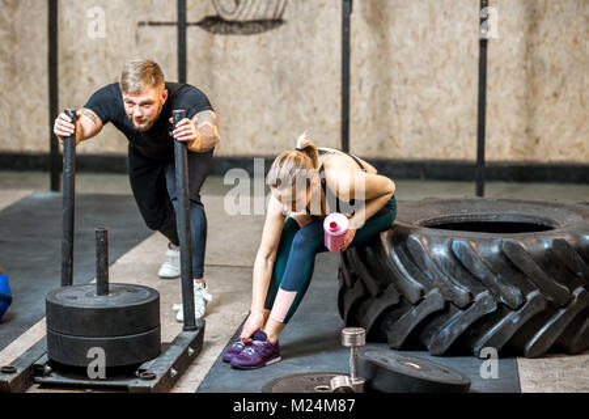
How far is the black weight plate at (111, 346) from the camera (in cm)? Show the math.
Edge pixels: (46, 348), (161, 347)
Actual size ≈ 34.3 cm
Size in pixels = √((161 - 46)² + (348 - 347)²) = 115 px
Focal length ≈ 1860 px
Distance from the camera = focal length × actual size / size in pixels = 1860 × 34.3 / 115 = 554.8 cm
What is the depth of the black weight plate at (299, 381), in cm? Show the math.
Edge pixels: (261, 390), (347, 375)
Actual size ≈ 25.7 cm
Size in pixels = √((347 - 261)² + (390 - 375)²) = 87 px
Distance from the camera = focal length × actual size / size in pixels = 1860 × 25.7 / 87 = 549.4 cm
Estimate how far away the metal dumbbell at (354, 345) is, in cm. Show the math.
Edge pixels: (355, 327), (355, 391)
Actual size ≈ 17.9 cm
Size in pixels = 391 - 327 = 64 px
Distance from the camera = focal length × actual size / size in pixels = 1860 × 17.9 / 64 = 520.2 cm
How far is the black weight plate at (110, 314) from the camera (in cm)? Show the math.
Edge pixels: (45, 310), (160, 310)
Actual size ≈ 34.1 cm
Size in pixels = 160 - 45 = 115 px
Distance from the camera = focal length × actual size / size in pixels = 1860 × 34.1 / 115 = 551.5 cm
